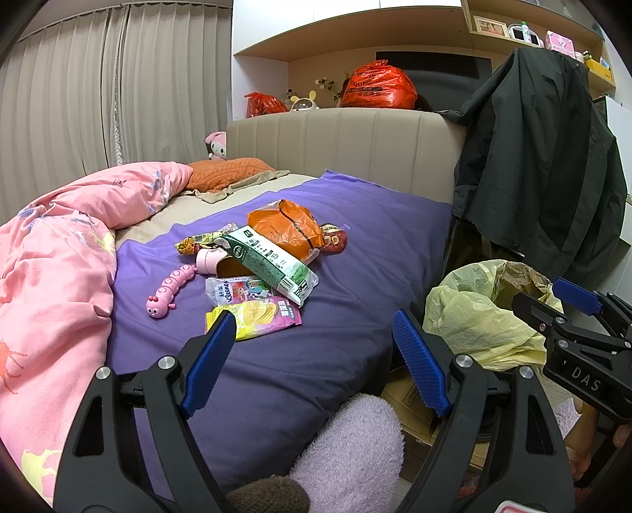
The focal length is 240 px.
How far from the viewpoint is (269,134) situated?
123.0cm

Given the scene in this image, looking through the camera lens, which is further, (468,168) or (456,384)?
(468,168)

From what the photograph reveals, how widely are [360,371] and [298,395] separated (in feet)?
0.270

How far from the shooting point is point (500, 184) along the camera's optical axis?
51.1 centimetres

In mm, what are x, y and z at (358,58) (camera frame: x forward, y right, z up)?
(1251, 313, 1335)

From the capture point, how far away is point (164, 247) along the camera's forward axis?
1.671 ft

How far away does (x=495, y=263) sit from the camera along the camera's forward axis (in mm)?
357

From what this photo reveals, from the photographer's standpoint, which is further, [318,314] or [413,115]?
[413,115]

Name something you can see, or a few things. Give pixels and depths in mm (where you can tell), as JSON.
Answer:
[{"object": "yellow-pink chip packet", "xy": [257, 318], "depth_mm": 308}, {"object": "purple bedspread", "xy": [375, 245], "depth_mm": 501}, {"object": "small white-pink packet", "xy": [233, 290], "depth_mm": 336}, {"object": "dark jacket", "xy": [533, 174]}, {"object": "pink cup", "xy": [211, 261]}, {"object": "pink caterpillar toy", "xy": [170, 292], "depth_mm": 360}]

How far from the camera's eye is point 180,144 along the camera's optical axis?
6.043ft

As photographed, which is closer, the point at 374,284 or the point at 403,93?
the point at 374,284

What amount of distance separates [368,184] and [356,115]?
30.7 centimetres

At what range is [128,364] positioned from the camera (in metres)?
0.229

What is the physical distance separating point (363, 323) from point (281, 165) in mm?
1112

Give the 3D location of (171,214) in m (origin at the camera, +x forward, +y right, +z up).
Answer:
(0.750, -0.503, 0.136)

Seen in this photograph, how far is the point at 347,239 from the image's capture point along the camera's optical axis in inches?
19.51

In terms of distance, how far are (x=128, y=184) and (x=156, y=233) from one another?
240 mm

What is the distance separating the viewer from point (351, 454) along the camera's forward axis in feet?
0.656
